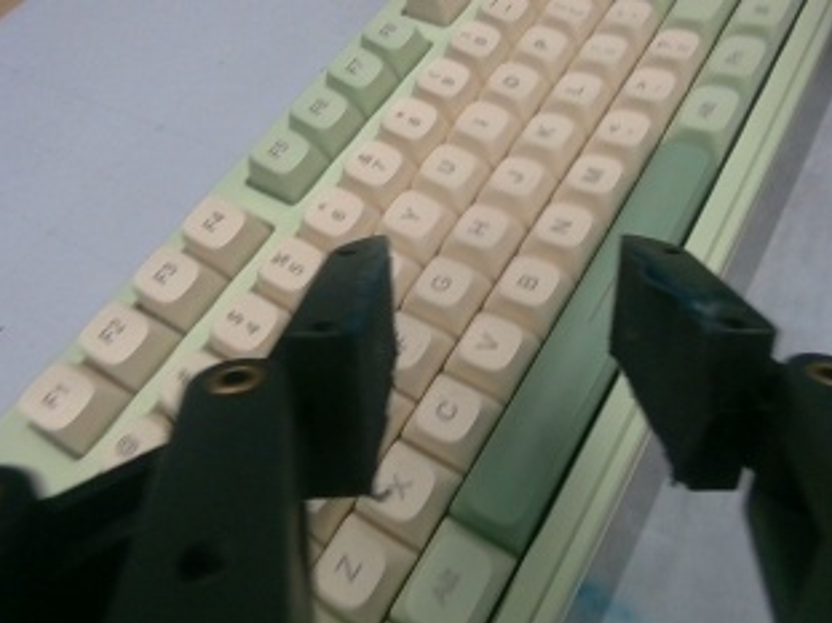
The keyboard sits 17.1cm from the camera.
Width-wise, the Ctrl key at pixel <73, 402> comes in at 2.0cm.
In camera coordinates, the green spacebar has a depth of 12.2cm.
